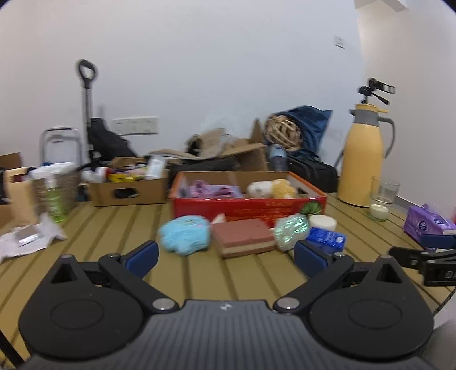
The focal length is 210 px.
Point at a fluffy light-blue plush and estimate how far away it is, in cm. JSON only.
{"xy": [184, 235], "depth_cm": 34.0}
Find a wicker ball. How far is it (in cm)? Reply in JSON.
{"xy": [282, 131], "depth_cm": 102.1}
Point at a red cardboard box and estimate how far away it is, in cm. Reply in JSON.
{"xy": [268, 210], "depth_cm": 41.6}
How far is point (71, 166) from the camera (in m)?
0.465
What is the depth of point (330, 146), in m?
1.272
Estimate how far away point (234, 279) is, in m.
0.287
